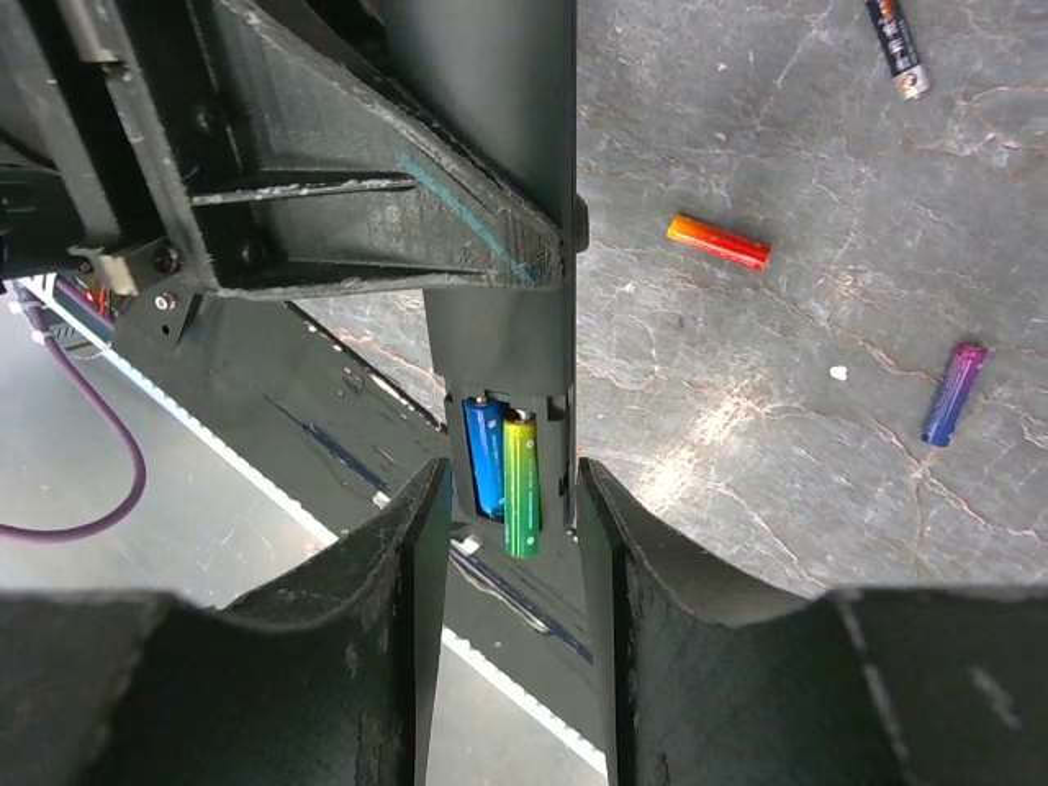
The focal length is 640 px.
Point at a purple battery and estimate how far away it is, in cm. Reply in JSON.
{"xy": [952, 393], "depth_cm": 25.5}
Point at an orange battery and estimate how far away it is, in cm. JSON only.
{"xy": [719, 241], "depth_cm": 26.6}
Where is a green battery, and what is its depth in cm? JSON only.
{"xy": [521, 483], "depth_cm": 18.2}
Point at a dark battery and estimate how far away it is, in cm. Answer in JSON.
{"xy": [894, 41], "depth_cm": 22.4}
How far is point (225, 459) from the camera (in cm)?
42.6
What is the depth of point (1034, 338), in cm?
24.6
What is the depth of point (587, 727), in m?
0.389
